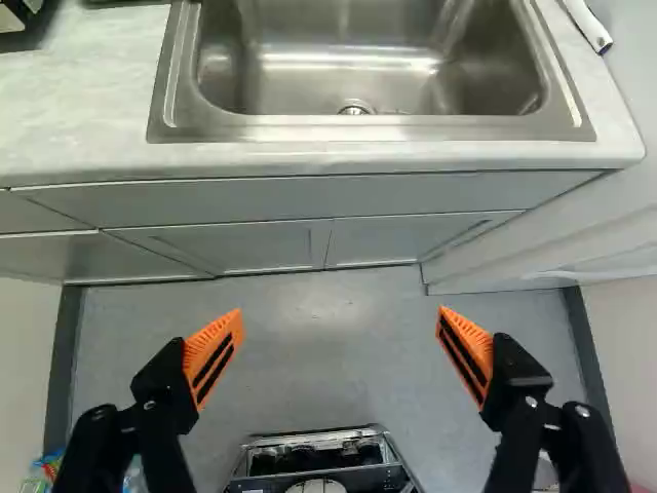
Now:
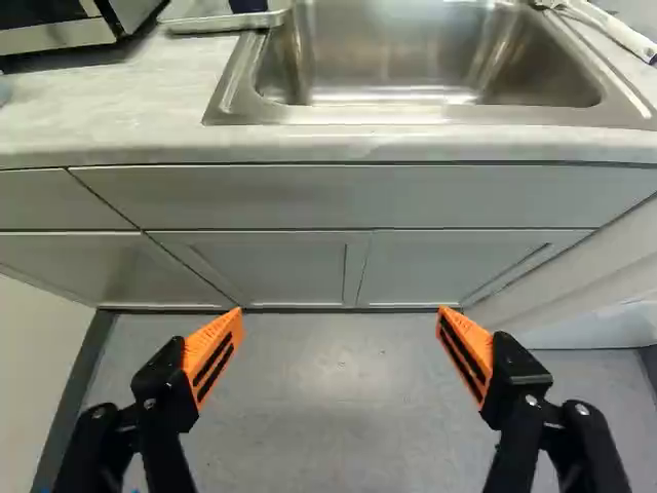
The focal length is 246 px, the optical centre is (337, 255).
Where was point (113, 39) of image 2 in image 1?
[21, 26]
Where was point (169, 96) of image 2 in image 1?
[102, 100]
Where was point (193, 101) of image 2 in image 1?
[132, 107]
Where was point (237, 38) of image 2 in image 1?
[168, 8]
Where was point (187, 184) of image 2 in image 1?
[142, 195]
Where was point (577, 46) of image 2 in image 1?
[535, 30]
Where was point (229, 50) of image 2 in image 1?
[161, 28]
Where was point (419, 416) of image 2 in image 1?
[381, 353]
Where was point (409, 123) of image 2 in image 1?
[361, 139]
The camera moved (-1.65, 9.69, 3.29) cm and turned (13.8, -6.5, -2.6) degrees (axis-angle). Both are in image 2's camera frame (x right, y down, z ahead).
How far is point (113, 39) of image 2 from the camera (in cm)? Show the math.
Match in image 1: (21, 26)
Lens distortion: too large to triangulate
Depth by eye ≈ 36.6 cm
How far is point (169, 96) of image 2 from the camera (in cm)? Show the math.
Match in image 1: (102, 100)
Lens distortion: too large to triangulate
Depth by eye ≈ 34.4 cm
